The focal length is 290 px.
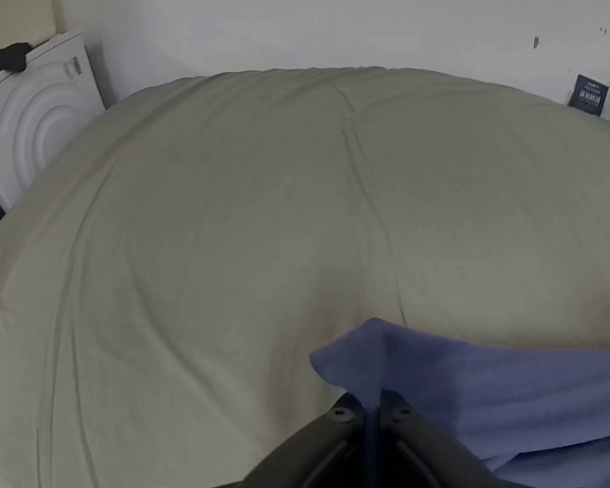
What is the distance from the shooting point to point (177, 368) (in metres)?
0.24

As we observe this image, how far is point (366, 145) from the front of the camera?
434 millimetres

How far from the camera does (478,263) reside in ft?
0.88

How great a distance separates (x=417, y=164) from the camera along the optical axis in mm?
390

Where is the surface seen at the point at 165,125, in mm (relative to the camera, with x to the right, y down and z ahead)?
(-320, -261, 588)

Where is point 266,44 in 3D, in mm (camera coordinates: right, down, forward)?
(-161, -673, 856)

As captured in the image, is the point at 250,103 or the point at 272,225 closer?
the point at 272,225

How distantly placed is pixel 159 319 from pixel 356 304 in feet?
0.65

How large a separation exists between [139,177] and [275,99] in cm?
32.9

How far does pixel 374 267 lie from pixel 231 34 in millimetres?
995

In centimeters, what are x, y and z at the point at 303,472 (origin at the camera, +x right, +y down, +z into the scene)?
(-0.3, 5.6, 5.8)

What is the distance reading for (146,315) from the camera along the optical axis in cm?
27.6

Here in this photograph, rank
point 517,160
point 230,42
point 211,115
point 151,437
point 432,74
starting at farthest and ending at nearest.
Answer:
point 230,42, point 432,74, point 211,115, point 517,160, point 151,437

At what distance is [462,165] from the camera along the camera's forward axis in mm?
384

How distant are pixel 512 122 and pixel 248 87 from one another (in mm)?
637

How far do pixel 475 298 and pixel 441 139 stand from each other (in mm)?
312

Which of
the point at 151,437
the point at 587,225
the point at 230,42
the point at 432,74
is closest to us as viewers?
the point at 151,437

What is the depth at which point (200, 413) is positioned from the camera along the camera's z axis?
0.21 m

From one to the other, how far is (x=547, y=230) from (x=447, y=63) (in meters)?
0.79

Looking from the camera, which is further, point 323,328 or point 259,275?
point 259,275

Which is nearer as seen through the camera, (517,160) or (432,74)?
(517,160)

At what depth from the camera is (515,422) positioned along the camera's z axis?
0.371 feet

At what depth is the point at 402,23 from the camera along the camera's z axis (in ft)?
2.39
